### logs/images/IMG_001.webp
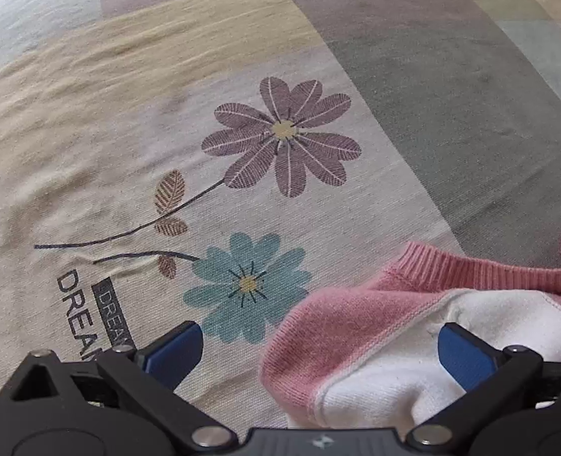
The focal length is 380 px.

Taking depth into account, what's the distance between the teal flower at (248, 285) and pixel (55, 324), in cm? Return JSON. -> {"estimate_cm": 11.8}
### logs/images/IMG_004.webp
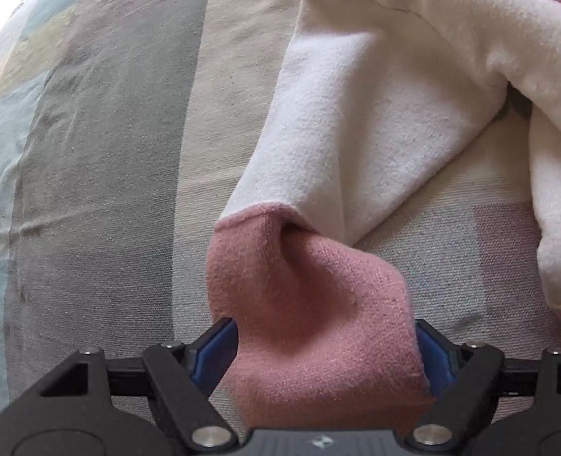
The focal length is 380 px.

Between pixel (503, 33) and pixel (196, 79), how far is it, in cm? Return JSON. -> {"estimate_cm": 20.1}
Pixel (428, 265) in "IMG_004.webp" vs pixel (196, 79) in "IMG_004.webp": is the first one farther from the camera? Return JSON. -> {"estimate": false}
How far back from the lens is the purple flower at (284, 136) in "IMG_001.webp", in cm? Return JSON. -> {"estimate_cm": 24.2}
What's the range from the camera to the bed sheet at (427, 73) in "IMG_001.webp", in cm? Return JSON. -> {"estimate_cm": 28.3}
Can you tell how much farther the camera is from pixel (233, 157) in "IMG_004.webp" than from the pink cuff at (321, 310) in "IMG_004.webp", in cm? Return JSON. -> {"estimate_cm": 7.6}
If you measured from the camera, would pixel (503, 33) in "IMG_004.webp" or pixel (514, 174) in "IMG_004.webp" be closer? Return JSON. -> {"estimate": "pixel (503, 33) in \"IMG_004.webp\""}
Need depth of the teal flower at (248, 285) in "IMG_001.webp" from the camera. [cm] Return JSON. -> {"estimate_cm": 20.6}
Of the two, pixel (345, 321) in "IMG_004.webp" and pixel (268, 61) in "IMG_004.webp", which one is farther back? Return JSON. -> {"estimate": "pixel (268, 61) in \"IMG_004.webp\""}
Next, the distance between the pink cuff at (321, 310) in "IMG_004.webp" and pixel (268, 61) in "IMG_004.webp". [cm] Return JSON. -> {"estimate_cm": 16.8}
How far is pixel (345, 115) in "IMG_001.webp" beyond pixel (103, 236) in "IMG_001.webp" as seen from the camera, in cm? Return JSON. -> {"estimate_cm": 4.7}
